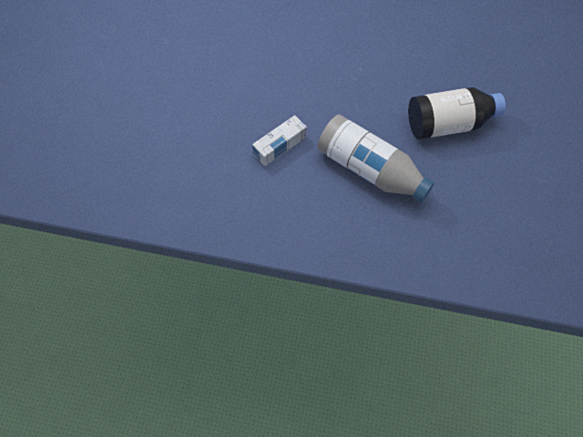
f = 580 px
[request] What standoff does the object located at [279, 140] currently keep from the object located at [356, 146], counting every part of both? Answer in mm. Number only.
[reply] 30
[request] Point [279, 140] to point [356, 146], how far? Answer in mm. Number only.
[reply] 103
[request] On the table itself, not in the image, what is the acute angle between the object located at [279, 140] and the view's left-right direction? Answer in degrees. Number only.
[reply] 40
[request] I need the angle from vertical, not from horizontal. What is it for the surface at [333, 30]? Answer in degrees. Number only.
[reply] 90
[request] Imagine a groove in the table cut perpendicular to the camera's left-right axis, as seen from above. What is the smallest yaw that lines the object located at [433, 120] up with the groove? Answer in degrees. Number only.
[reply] 78
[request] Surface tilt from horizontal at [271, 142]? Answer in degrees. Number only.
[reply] 0
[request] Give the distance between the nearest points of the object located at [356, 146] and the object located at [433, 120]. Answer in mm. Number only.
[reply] 41
